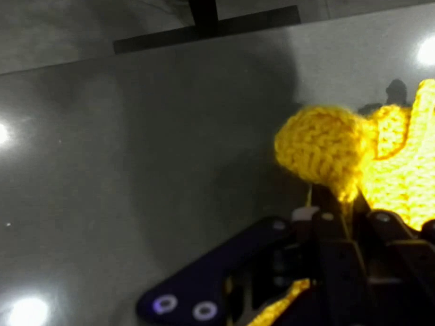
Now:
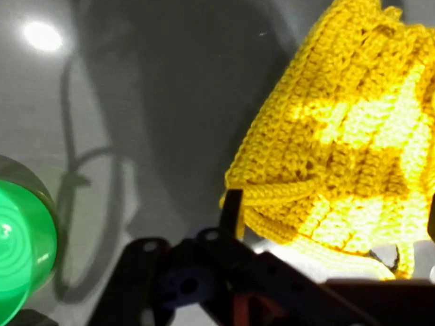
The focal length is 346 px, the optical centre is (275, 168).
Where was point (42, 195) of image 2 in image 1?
out of view
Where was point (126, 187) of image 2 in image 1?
out of view
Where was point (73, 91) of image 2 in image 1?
hidden
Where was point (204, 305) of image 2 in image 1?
on the gripper
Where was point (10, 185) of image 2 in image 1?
out of view
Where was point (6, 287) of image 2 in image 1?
out of view
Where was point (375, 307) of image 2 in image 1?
on the gripper
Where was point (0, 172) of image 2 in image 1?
out of view
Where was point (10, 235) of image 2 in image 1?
out of view
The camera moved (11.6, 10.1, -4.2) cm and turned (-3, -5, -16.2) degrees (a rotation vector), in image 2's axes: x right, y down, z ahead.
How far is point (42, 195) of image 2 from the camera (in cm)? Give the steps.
Match in image 1: out of view, so can't triangulate
Estimated depth ≈ 28.1 cm
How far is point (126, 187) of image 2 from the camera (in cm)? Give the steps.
Match in image 1: out of view, so can't triangulate
Estimated depth ≈ 28.2 cm
